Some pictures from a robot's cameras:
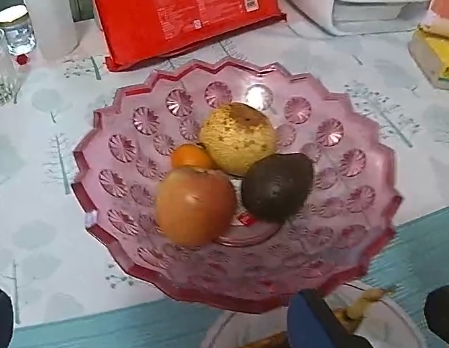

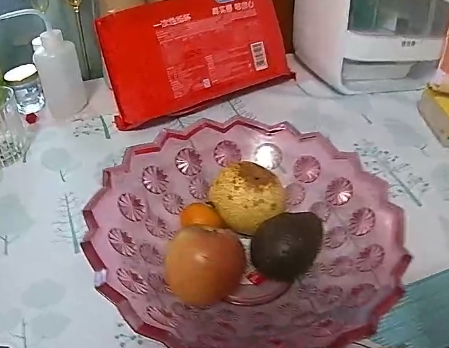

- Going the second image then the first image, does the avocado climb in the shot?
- yes
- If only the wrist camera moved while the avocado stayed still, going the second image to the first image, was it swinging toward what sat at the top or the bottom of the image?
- the bottom
